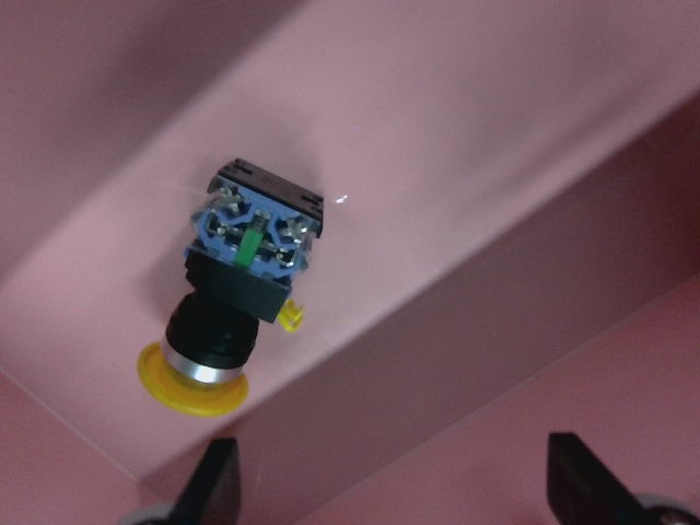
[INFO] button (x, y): (x=235, y=289)
